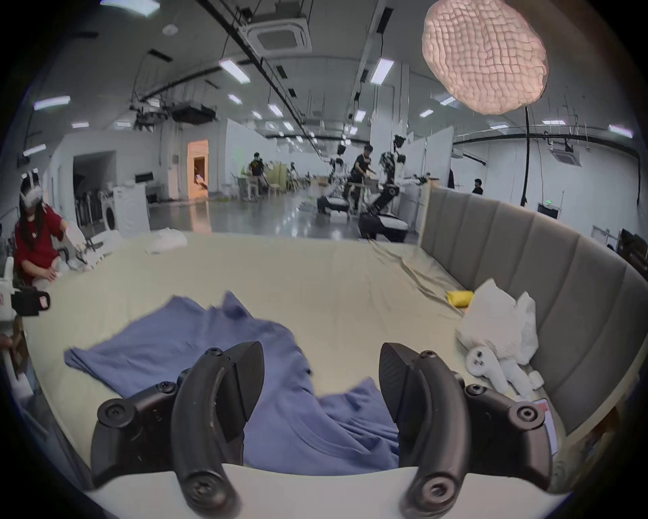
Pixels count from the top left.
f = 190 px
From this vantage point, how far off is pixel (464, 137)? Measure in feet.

17.0

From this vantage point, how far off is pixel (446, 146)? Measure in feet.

6.4

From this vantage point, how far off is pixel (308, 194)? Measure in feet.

20.0

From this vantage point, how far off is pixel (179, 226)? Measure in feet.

9.8

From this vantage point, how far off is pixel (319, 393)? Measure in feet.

0.9

